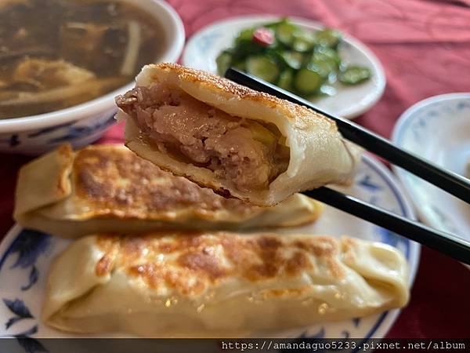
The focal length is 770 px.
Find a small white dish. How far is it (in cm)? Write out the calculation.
Position in the image: (348, 52)
Edges: (193, 34), (385, 86)
Apparent size = √((385 - 193)² + (86 - 34)²) = 199 px
Physical size ≈ 14.8 cm
Depth = focal length × physical size / apparent size = 770 × 14.8 / 199 = 57.3 cm
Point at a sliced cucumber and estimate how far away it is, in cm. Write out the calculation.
Position in the image: (262, 67)
Edges: (247, 60), (278, 76)
Apparent size = √((278 - 247)² + (76 - 60)²) = 35 px
Physical size ≈ 2.5 cm
Depth = focal length × physical size / apparent size = 770 × 2.5 / 35 = 55.0 cm
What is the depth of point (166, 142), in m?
0.33
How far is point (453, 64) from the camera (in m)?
0.61
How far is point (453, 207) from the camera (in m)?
0.45
